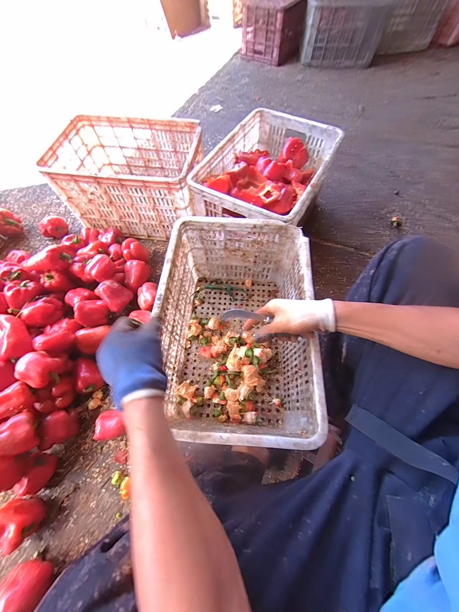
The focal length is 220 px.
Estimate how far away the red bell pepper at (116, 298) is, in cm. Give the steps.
Edges: (101, 282), (125, 306)
Actual size ≈ 10.8 cm
Apparent size = √((125 - 101)² + (306 - 282)²) = 34 px
Depth = focal length × actual size / apparent size = 220 × 10.8 / 34 = 69.9 cm
